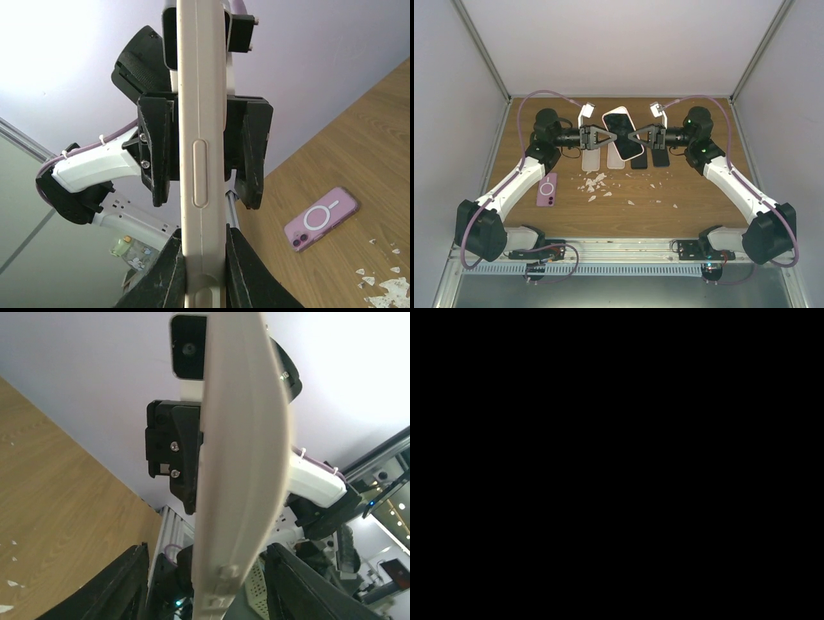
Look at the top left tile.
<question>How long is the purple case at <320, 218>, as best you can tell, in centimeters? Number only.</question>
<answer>14.9</answer>
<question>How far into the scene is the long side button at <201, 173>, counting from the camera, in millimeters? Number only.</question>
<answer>65</answer>
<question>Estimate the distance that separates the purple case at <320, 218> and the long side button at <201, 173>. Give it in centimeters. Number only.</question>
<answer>49.3</answer>
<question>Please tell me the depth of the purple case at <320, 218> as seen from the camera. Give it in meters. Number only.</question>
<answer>0.487</answer>
